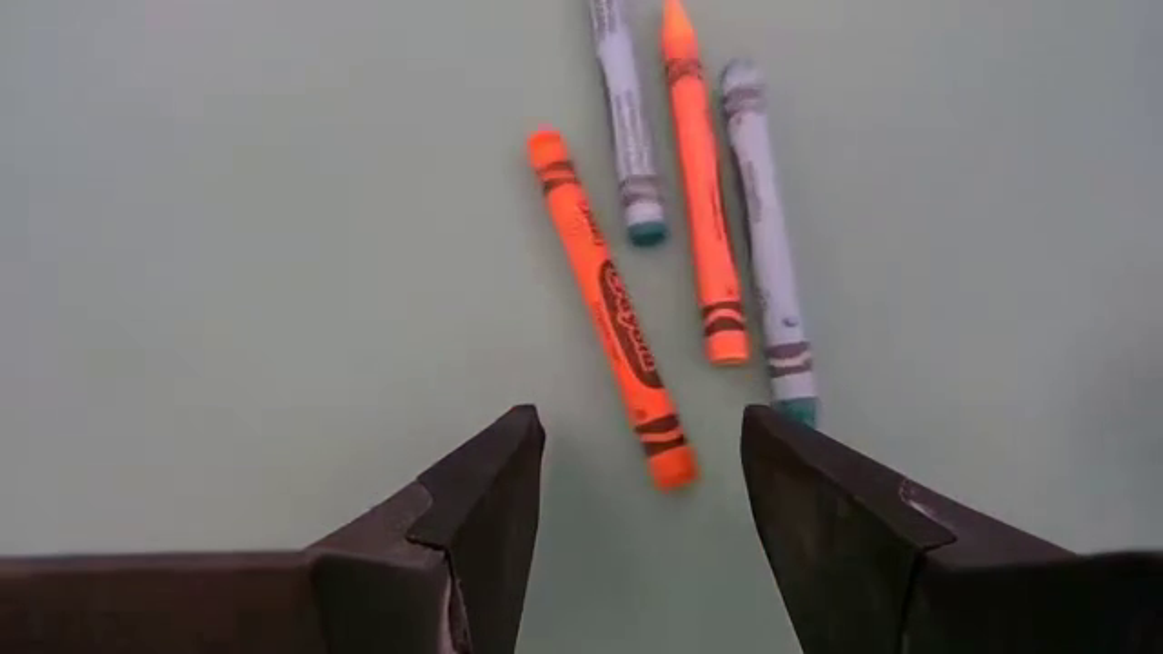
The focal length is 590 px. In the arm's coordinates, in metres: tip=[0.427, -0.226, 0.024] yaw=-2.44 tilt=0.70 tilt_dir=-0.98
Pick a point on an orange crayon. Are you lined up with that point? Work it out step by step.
Orange crayon: pixel (609, 304)
Going straight down, the gripper lands at: (634, 444)
Gap right in the image ≈ -0.005 m
Gap up in the image ≈ 0.028 m
Image right, in the arm's axes = (cos(yaw), sin(yaw)) = (cos(-2.44), sin(-2.44)) = (-0.764, -0.645)
Image up, in the arm's axes = (-sin(yaw), cos(yaw)) = (0.645, -0.764)
Move = gap right * image right + gap up * image up = -0.005 * (-0.764, -0.645) + 0.028 * (0.645, -0.764) = (0.022, -0.018) m
Goal = tip + move = (0.427, -0.226) + (0.022, -0.018) = (0.449, -0.244) m
Length of the move = sqrt(0.022^2 + (-0.018)^2) = 0.028 m
Lined up (within 0.02 m)? 0.028 >= 0.02, so no
